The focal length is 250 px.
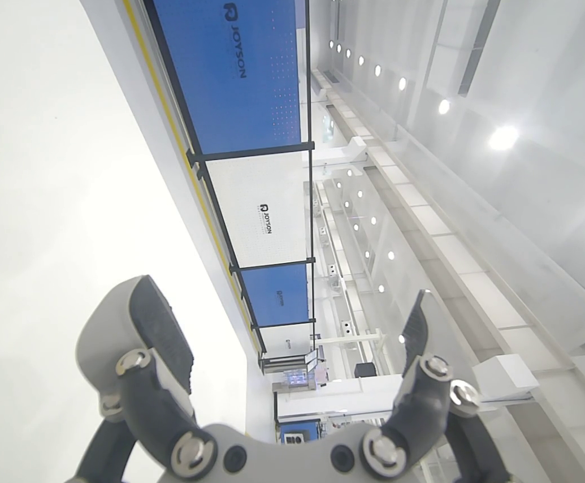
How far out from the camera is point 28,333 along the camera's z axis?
174 millimetres

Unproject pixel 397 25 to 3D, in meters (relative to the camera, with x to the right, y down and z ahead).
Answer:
(1.776, -3.655, 4.766)

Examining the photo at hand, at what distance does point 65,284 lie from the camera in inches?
8.21

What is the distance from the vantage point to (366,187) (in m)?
5.458

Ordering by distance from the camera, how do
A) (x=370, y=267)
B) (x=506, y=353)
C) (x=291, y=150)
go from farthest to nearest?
(x=370, y=267)
(x=506, y=353)
(x=291, y=150)

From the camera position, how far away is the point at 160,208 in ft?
1.261

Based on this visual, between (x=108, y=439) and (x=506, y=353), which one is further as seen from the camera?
(x=506, y=353)

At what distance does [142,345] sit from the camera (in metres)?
0.077

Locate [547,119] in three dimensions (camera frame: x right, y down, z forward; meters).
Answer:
(2.613, -1.225, 2.801)

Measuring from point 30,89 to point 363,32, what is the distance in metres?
7.138

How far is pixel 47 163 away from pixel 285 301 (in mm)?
2334

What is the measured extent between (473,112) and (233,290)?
154.72 inches

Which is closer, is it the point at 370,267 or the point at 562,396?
the point at 562,396

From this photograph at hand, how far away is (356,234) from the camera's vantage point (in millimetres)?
5493

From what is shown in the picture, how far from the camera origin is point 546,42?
2.739 meters

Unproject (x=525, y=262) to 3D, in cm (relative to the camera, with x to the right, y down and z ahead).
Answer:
(290.9, 28.4, 322.8)

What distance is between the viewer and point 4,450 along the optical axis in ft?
0.490

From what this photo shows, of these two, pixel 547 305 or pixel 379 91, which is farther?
pixel 379 91

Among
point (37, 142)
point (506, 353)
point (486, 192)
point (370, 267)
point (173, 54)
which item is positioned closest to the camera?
point (37, 142)

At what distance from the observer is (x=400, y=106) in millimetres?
5018

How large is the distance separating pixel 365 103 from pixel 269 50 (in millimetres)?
5442

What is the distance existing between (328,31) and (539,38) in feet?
16.708

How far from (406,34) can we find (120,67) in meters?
4.851
